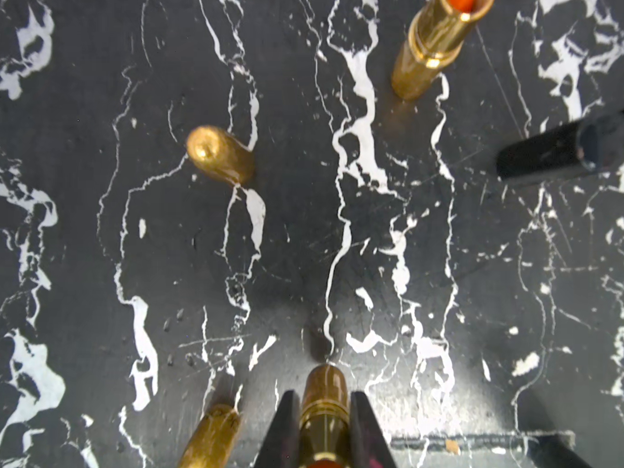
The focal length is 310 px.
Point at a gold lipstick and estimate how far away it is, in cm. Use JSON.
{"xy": [441, 24], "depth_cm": 9.3}
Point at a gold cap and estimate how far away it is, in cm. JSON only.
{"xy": [210, 444], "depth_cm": 12.8}
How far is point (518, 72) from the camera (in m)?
0.144
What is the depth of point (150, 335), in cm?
14.7
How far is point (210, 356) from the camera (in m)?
0.148
